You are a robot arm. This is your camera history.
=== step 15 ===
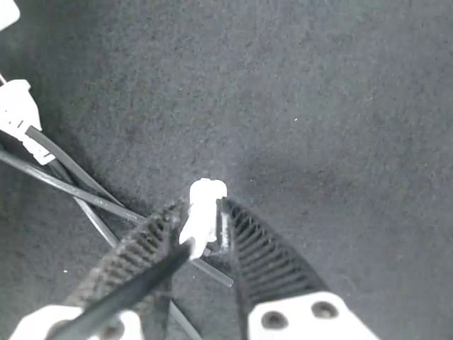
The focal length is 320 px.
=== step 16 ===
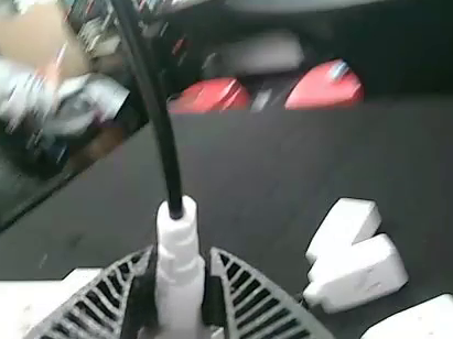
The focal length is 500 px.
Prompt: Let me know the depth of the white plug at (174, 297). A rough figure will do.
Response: ~119 millimetres

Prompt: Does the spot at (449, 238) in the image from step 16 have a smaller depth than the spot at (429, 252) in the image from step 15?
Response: no

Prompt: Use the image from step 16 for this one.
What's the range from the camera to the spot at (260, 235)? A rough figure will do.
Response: ~393 millimetres

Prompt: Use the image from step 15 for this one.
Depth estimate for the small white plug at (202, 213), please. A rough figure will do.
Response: ~125 millimetres

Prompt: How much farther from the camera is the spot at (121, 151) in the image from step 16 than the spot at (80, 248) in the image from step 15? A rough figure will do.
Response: 498 millimetres

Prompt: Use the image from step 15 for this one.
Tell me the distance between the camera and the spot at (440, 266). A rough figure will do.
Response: ~186 millimetres

